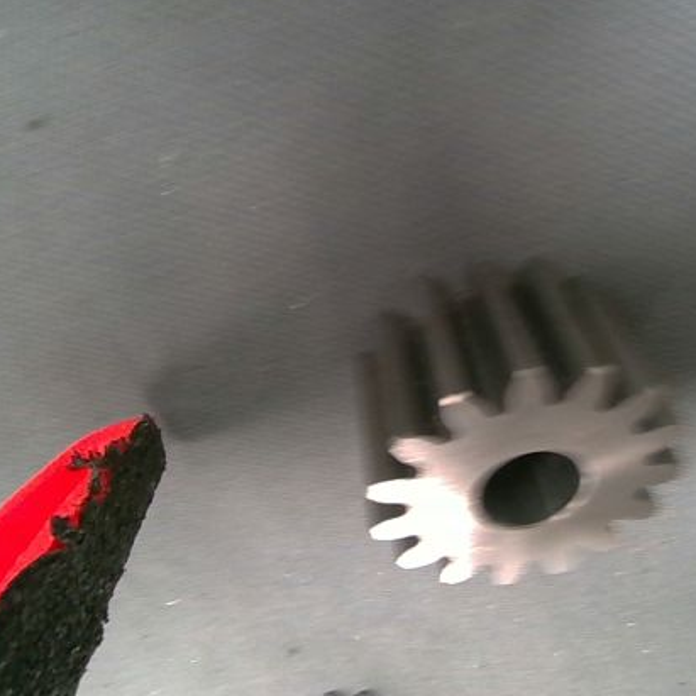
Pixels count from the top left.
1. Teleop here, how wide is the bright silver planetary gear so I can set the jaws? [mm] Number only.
40
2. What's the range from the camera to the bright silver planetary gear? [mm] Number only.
79
